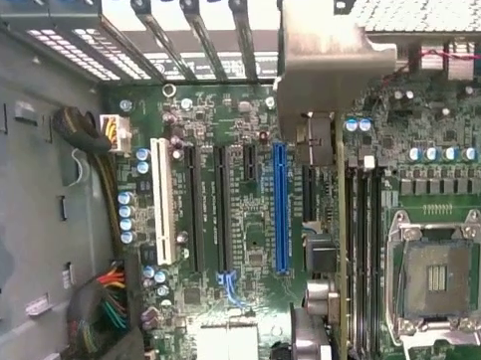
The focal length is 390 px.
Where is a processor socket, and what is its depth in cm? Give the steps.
Pixel: (437, 279)
Endpoints: (435, 223), (436, 327)
Apparent span = √((436 − 435)² + (327 − 223)²) = 104 px
Real span ≈ 7.8 cm
Depth = focal length × real span / apparent span = 390 × 7.8 / 104 = 29.2 cm
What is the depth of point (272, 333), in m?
0.292
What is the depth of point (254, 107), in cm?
27.4
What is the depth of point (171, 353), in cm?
29.2
